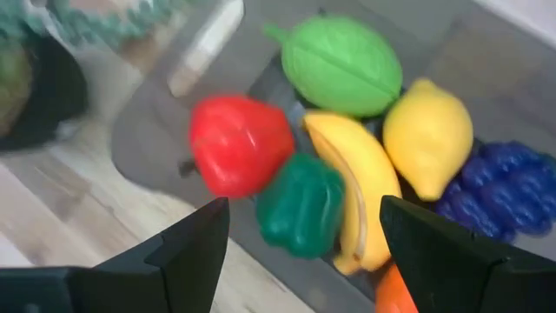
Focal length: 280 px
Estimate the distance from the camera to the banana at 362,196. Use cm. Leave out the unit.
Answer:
14.7
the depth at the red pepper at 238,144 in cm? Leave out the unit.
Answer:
14.3
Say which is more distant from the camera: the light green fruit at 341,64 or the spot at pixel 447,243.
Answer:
light green fruit at 341,64
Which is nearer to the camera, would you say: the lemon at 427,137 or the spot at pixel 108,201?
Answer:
lemon at 427,137
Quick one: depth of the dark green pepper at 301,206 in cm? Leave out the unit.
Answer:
13.8
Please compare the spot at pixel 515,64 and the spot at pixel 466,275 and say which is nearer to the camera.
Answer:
spot at pixel 466,275
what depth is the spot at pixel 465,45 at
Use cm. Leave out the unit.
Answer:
17.7
